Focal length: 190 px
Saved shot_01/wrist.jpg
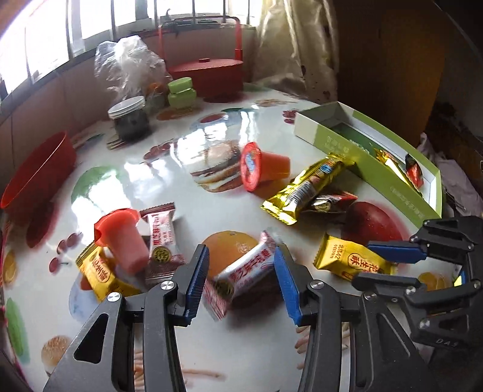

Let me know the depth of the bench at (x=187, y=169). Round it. 21 cm
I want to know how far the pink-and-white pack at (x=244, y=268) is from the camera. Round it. 12 cm
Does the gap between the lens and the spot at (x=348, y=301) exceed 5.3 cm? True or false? true
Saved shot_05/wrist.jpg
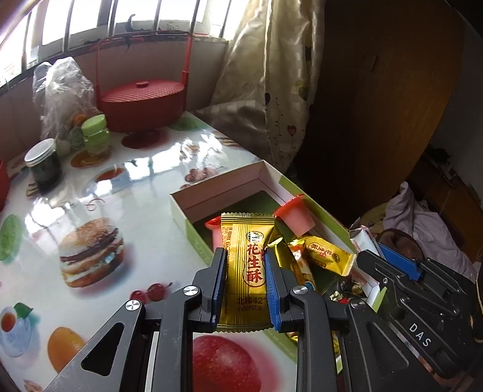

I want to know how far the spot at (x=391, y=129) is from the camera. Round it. 60 cm
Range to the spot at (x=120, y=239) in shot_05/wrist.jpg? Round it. 18 cm
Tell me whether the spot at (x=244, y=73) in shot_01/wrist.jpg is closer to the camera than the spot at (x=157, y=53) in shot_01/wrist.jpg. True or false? false
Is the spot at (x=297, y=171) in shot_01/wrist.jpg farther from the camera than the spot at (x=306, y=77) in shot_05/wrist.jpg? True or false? false
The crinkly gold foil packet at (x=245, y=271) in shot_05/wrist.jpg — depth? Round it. 10 cm
